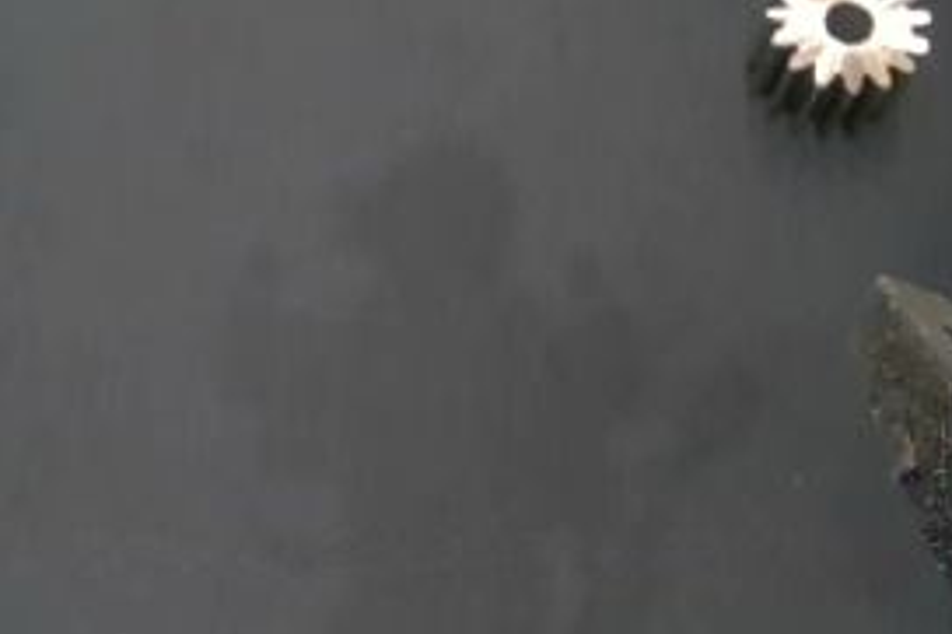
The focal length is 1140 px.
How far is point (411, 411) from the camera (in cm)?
37.5
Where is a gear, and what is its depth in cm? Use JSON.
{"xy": [831, 64], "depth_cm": 36.3}
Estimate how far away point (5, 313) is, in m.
0.399
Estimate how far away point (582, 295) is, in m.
0.381
